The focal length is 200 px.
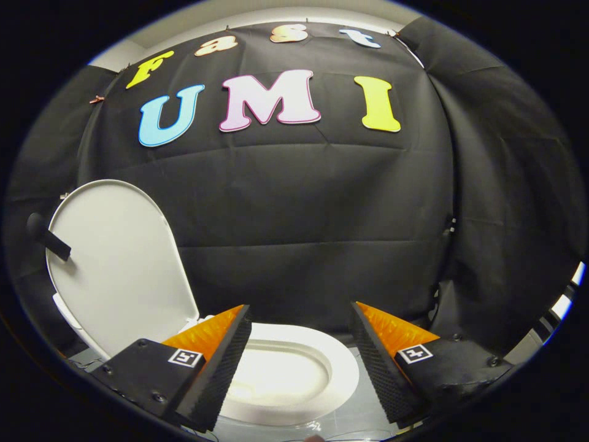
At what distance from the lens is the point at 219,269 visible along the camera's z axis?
690 mm

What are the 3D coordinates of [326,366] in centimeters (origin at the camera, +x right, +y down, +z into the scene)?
(6.6, 35.6, 31.9)

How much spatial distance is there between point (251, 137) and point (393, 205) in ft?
1.88

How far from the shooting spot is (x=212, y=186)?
65.1 cm

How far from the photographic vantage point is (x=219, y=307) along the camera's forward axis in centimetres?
71.4

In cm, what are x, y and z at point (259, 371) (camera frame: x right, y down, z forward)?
(-9.2, 43.3, 36.3)

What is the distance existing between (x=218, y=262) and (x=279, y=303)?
29.4 centimetres

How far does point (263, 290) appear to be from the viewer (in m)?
0.70

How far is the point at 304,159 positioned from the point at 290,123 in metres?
0.16

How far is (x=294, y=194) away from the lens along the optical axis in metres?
0.66

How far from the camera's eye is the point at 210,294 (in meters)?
0.70

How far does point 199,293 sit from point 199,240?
26.2 centimetres

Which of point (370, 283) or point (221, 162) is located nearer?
point (221, 162)

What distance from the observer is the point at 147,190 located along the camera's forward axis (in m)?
0.64

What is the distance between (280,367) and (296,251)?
0.43 meters

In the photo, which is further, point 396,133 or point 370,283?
point 370,283

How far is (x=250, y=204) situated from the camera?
26.06 inches

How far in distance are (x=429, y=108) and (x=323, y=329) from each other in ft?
3.96

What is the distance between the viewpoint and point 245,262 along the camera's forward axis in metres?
0.69

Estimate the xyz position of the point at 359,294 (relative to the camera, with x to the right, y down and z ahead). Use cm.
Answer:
(25.9, 33.6, 72.1)
